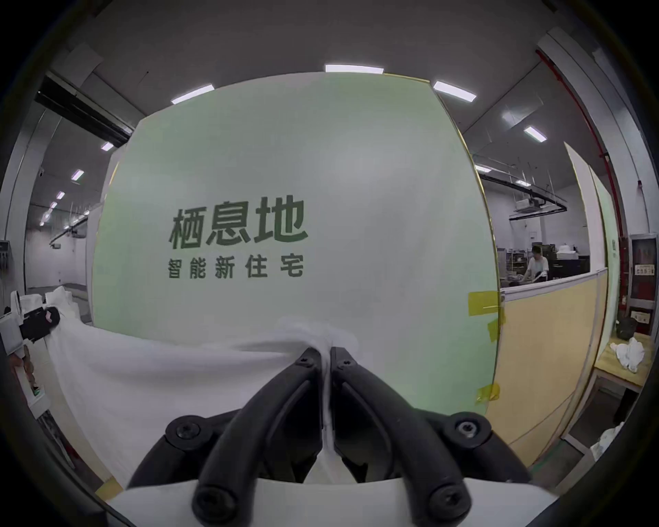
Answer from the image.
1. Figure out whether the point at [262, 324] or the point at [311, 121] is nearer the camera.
The point at [262, 324].
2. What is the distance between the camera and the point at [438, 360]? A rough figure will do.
Approximately 31 cm.
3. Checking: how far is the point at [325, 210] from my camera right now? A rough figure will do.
Approximately 35 cm.
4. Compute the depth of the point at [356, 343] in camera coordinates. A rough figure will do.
Approximately 31 cm.
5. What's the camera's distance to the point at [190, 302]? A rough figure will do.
Approximately 31 cm.
